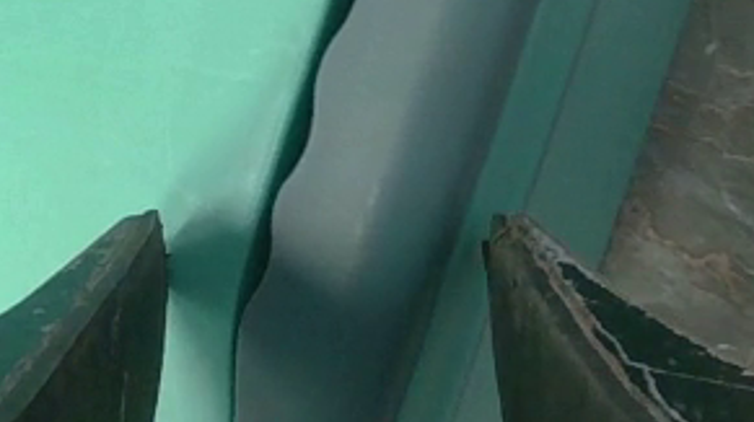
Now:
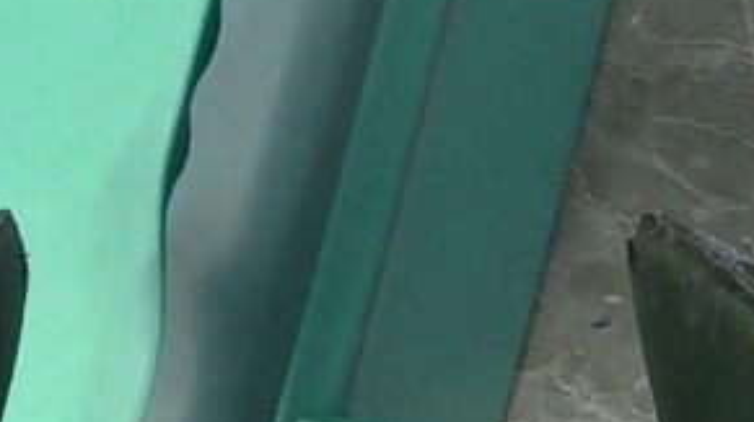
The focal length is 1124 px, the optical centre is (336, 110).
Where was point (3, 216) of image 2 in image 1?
moved
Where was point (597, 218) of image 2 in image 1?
[658, 258]
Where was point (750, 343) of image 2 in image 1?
on the gripper
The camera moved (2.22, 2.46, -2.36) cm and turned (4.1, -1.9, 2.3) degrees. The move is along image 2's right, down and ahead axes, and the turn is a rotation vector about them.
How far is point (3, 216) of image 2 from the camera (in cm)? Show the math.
Same point in image 1: it moved, so can't triangulate
Depth ≈ 14.4 cm
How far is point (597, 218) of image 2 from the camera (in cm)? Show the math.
Same point in image 1: (658, 258)
Lens distortion: small
Corrected for the turn = (658, 258) rotated by (-4.1, 1.9, -2.3) degrees = (710, 329)
Disparity in x = 710 − 597 = 113 px
Pixels from centre = 710 − 336 = 374 px
Depth = (focal length × move right − pixels from centre × move ahead) / disparity = (1124 × 2.22 − 374 × (-2.36)) / 113 = (2495.28 − (-882.64)) / 113 = 3377.92 / 113 = 29.9 cm
